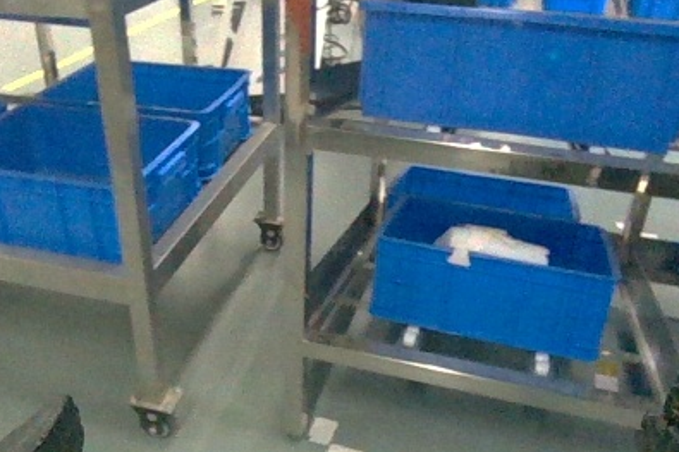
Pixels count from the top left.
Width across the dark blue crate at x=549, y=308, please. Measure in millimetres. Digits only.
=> 409
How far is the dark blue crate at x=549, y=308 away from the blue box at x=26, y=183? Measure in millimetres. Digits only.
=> 956
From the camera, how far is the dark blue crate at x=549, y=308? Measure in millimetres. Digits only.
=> 1226
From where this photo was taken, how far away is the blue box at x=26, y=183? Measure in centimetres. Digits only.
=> 124.3
